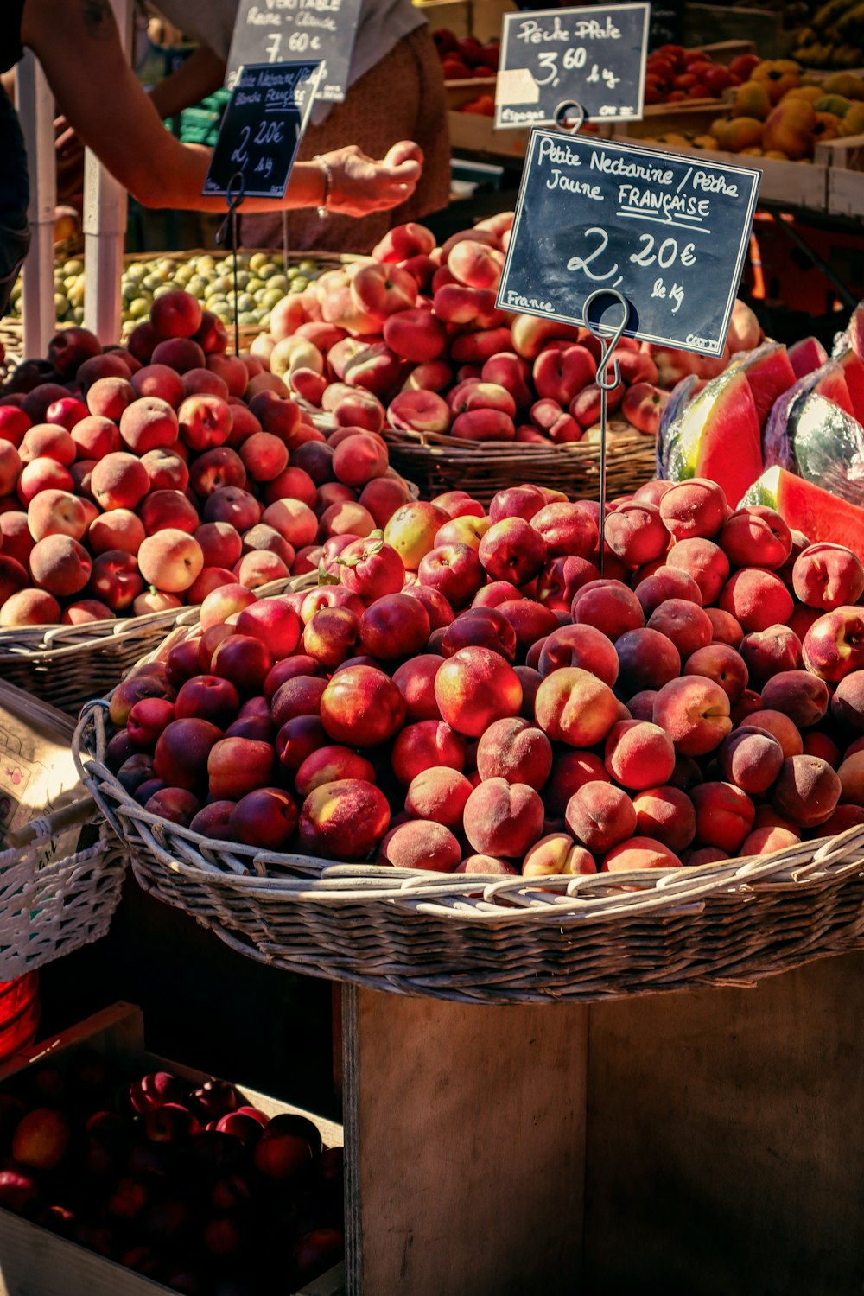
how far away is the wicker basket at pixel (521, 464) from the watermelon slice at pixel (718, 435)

approx. 0.43 m

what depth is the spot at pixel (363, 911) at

approx. 1.47 m

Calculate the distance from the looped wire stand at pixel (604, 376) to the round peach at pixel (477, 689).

approx. 0.32 m

